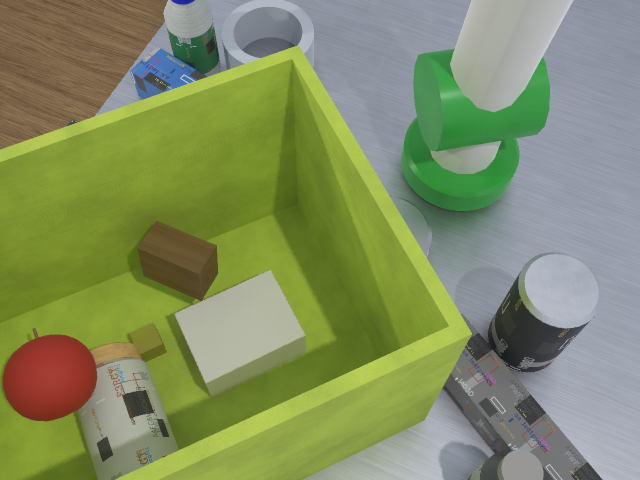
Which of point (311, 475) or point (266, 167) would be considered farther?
point (266, 167)

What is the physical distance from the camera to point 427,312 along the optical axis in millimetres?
477

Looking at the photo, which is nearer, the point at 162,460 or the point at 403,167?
the point at 162,460

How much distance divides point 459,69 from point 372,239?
17.6cm

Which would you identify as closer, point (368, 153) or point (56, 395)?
point (56, 395)

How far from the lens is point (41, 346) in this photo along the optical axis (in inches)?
21.11

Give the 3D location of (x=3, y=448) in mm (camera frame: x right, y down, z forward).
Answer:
(-275, 181, 623)

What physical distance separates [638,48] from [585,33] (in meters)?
0.06

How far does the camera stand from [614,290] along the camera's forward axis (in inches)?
27.55

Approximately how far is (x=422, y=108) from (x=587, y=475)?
350mm

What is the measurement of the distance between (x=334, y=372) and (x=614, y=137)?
16.03 inches

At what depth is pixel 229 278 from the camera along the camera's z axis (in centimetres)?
70.0

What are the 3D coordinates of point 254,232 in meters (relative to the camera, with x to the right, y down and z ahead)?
(-0.066, -0.008, 0.724)

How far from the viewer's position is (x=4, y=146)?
74.12 inches

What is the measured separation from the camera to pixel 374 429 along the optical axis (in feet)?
1.87

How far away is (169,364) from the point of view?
65.9cm

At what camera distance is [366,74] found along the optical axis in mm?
824
